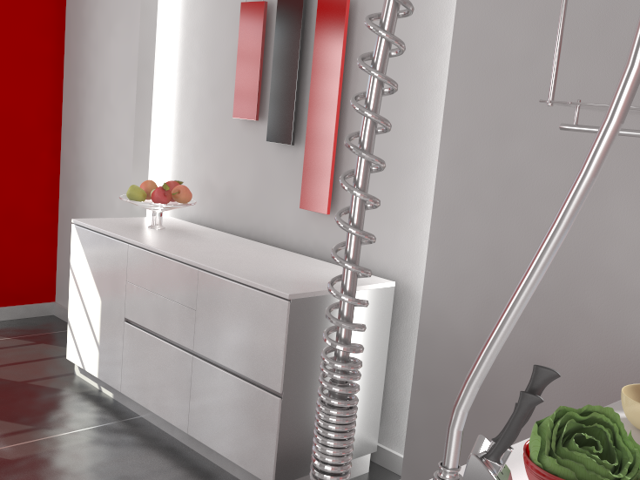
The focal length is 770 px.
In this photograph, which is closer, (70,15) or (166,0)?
(166,0)

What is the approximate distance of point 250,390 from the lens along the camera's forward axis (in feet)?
10.3

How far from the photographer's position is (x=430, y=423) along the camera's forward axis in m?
3.07

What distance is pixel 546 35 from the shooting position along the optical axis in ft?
8.60

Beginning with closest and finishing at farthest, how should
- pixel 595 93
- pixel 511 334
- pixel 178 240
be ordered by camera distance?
pixel 595 93
pixel 511 334
pixel 178 240

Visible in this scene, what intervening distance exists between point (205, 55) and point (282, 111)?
840 millimetres

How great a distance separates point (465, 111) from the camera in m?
2.88

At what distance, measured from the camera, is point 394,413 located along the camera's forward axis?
3.49 m

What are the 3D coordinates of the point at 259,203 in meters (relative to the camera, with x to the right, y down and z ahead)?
(-0.32, -0.19, 4.15)

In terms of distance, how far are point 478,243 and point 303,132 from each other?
1.33m

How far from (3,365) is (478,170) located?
301 cm

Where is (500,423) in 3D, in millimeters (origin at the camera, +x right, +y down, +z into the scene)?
(668, 681, 2820)

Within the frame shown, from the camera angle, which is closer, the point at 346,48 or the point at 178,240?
the point at 346,48

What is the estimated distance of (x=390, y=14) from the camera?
22.2 inches

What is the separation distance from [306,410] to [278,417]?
15 centimetres

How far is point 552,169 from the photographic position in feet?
8.60

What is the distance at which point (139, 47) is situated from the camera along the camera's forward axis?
15.0 feet

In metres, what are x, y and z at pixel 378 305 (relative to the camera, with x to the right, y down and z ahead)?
(0.25, 0.28, 3.31)

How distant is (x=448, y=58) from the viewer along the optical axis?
126 inches

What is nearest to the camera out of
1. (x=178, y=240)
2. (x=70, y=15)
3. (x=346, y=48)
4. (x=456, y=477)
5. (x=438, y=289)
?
(x=456, y=477)

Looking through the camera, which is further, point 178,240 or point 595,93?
point 178,240

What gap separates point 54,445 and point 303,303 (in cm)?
139

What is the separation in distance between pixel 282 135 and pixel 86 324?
4.77 ft
